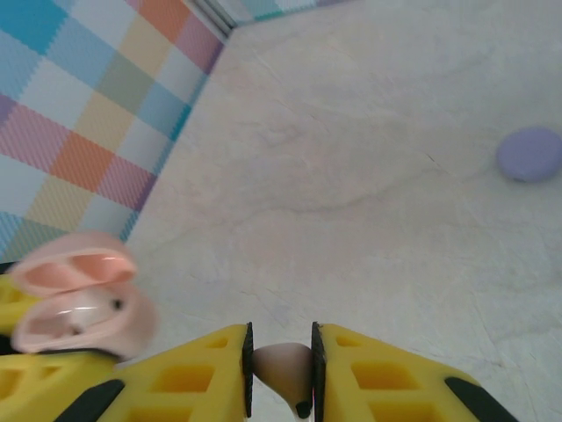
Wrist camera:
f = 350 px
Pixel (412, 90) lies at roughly 16.2 inches from the camera.
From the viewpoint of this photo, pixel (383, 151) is 15.9 inches away.
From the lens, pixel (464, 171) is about 13.3 inches away.
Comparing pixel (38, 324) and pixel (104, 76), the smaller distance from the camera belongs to pixel (38, 324).
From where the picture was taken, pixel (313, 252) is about 16.0 inches away.
